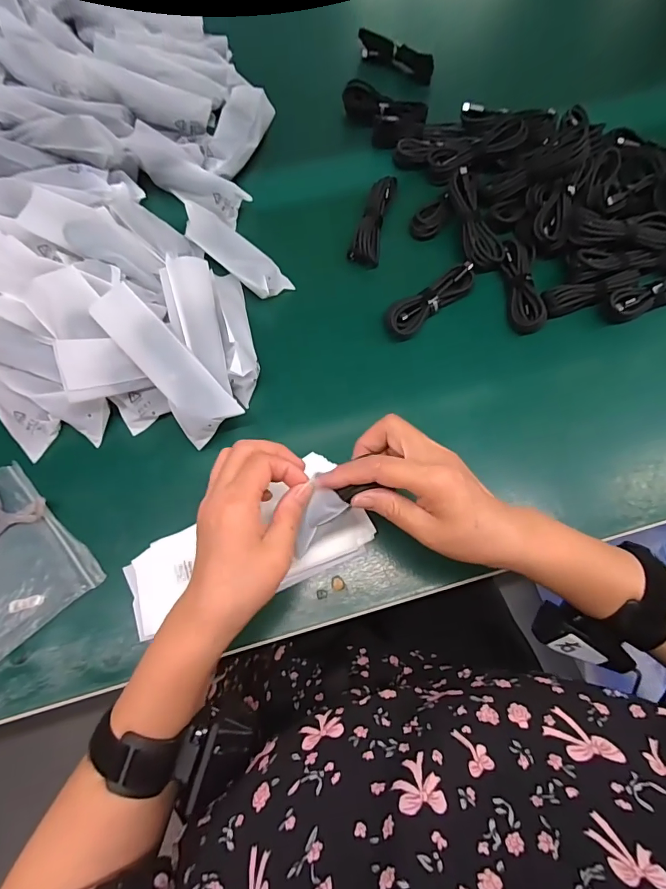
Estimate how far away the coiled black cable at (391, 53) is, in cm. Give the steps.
Endpoints: (358, 38), (434, 67)
Physical span ≈ 10.9 cm
Span in pixels = sqrt((434 - 358)^2 + (67 - 38)^2) = 81 px
Focal length ≈ 430 px
Distance from the camera = focal length * physical span / span in pixels = 430 * 10.9 / 81 = 57.9 cm
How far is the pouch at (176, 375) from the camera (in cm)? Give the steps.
Endpoints: (105, 294), (218, 427)
Physical span ≈ 15.9 cm
Span in pixels = sqrt((218 - 105)^2 + (427 - 294)^2) = 175 px
Distance from the camera = focal length * physical span / span in pixels = 430 * 15.9 / 175 = 39.1 cm
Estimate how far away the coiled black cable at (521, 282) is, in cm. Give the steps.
Endpoints: (511, 238), (530, 334)
Physical span ≈ 10.5 cm
Span in pixels = sqrt((530 - 511)^2 + (334 - 238)^2) = 98 px
Distance from the camera = focal length * physical span / span in pixels = 430 * 10.5 / 98 = 46.1 cm
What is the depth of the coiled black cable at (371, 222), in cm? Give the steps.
Endpoints: (388, 175), (366, 268)
Physical span ≈ 10.8 cm
Span in pixels = sqrt((388 - 366)^2 + (268 - 175)^2) = 96 px
Distance from the camera = focal length * physical span / span in pixels = 430 * 10.8 / 96 = 48.4 cm
